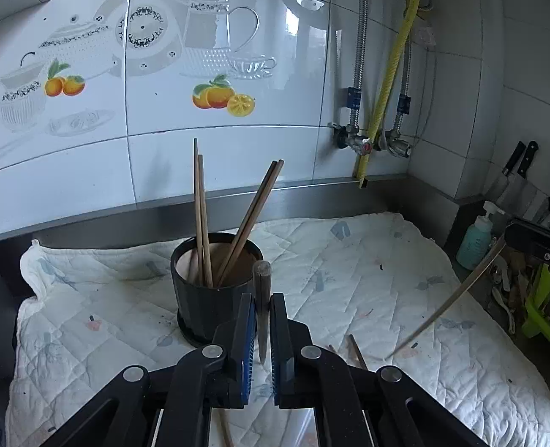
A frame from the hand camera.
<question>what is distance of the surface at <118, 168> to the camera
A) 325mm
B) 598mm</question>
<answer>A) 325mm</answer>
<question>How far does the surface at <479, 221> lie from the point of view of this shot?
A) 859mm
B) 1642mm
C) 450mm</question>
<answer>C) 450mm</answer>
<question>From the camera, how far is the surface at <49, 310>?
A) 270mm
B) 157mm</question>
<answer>A) 270mm</answer>
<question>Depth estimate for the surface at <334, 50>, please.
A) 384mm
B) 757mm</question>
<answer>A) 384mm</answer>
